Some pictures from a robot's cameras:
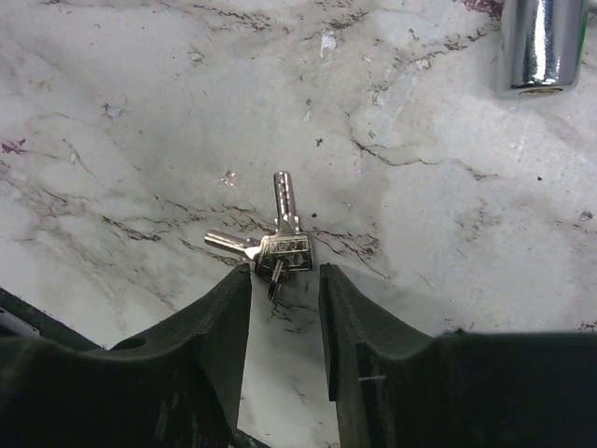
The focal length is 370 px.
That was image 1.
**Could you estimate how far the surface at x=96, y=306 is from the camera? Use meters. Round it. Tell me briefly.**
Maybe 0.18 m.

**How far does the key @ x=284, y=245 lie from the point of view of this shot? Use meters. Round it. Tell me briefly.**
0.15 m, roughly.

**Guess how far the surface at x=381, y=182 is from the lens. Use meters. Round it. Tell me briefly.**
0.14 m.

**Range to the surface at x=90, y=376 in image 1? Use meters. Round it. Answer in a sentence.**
It's about 0.04 m away.

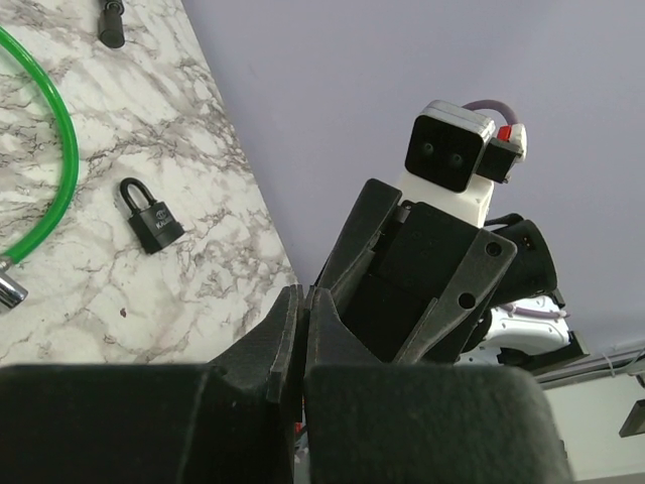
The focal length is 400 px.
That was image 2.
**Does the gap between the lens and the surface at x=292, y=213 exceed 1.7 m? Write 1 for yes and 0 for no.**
0

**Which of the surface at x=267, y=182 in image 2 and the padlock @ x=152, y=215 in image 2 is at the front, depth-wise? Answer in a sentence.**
The nearer one is the padlock @ x=152, y=215 in image 2.

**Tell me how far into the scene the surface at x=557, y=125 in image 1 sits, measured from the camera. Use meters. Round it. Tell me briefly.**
Looks like 0.12 m.

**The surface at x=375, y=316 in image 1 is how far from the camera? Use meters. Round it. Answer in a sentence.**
That's 0.09 m.

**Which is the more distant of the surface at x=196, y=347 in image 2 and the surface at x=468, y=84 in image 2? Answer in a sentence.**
The farther one is the surface at x=468, y=84 in image 2.

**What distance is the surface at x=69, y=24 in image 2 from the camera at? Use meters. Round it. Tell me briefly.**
Looks like 0.46 m.

